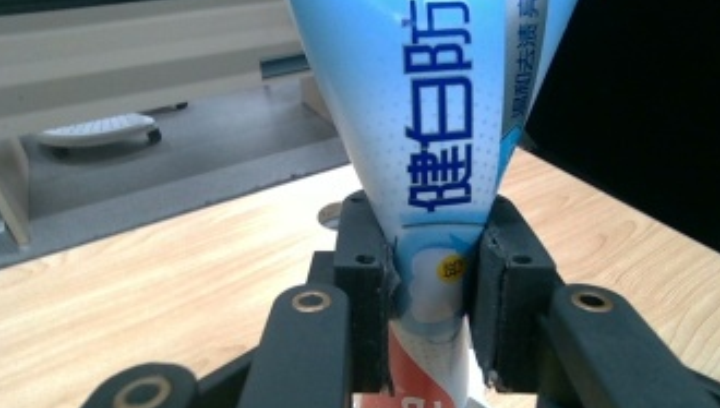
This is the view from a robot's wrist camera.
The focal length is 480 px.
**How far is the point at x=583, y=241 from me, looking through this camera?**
0.419 m

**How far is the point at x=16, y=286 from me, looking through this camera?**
0.393 m

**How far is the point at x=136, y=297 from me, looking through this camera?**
0.380 m

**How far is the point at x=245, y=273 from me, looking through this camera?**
0.400 m

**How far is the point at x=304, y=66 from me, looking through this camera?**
1.591 m

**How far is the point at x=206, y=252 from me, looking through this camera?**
0.425 m

